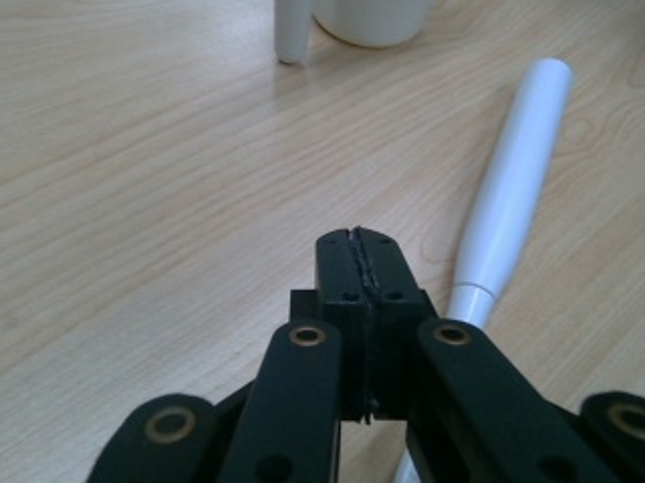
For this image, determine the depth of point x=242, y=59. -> 9.1 inches
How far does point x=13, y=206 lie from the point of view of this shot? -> 6.6 inches
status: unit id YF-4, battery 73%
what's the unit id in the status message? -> the unit id is YF-4.
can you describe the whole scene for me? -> the view looks past a closed black gripper onto a pale wood-grain surface. a long white object with a thick, rounded handle lies to the right, running partly under the gripper. at the top edge, parts of a white rounded object and a white stick-like piece are visible.
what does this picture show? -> a black gripper with its jaws closed is over a wood-grain surface, with a long white object with a thick handle beside it and part of another white item at the top.
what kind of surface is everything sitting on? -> it's a light wood-grain surface, like a tabletop.
